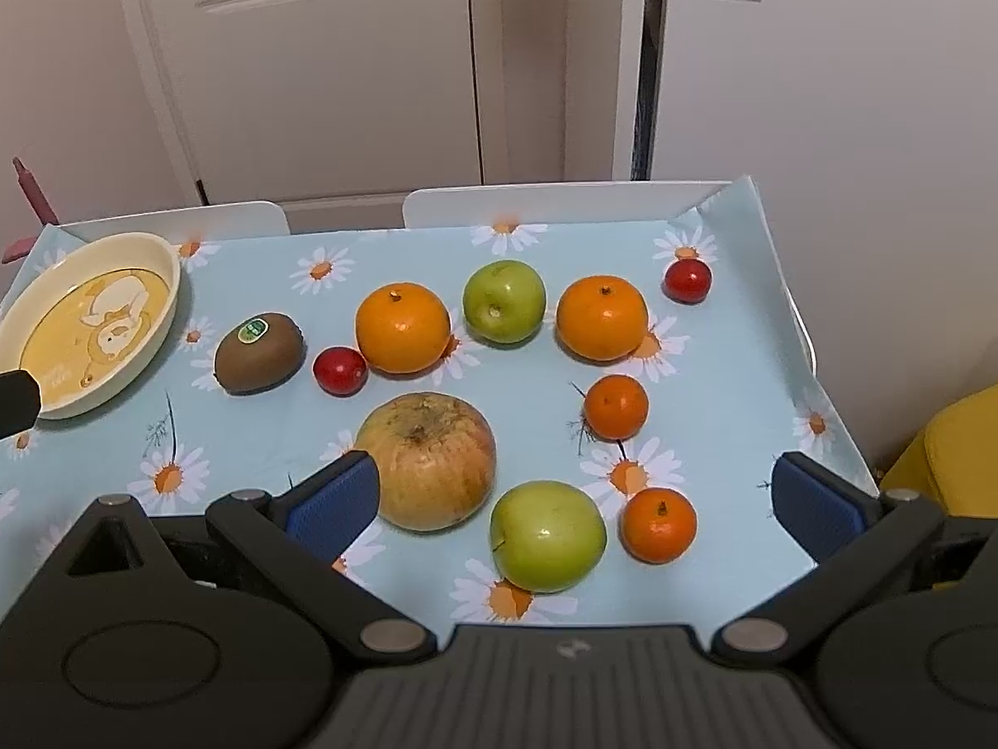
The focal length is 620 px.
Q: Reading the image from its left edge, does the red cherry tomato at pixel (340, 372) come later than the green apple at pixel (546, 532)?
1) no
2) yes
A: 1) no
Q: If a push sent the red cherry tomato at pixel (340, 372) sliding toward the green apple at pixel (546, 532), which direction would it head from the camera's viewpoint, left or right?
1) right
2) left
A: 1) right
